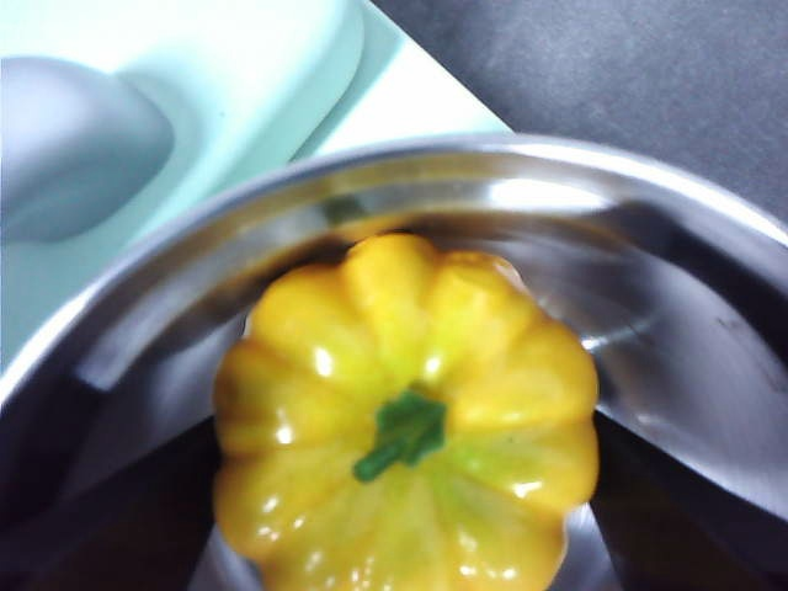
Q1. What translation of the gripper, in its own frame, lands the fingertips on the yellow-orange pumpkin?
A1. 0.1 cm to the left / 2.1 cm up / 2.8 cm back

